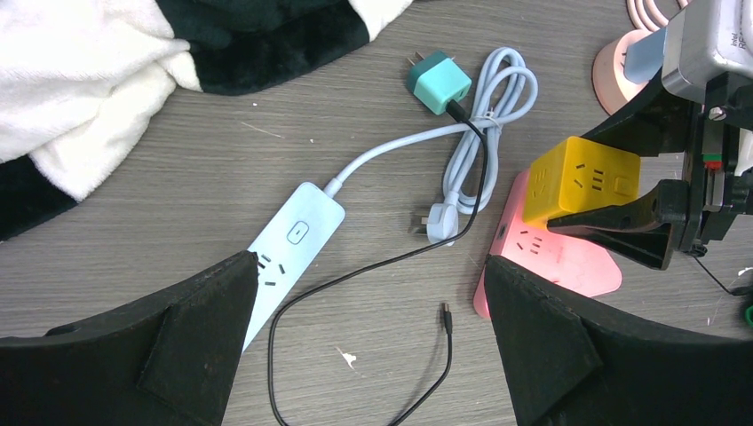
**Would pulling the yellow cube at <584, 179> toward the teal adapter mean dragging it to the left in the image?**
yes

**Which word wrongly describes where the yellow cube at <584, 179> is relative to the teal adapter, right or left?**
left

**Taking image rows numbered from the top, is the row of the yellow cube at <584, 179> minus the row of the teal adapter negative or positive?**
positive

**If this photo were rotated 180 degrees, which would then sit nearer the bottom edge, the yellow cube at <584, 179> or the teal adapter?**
the teal adapter

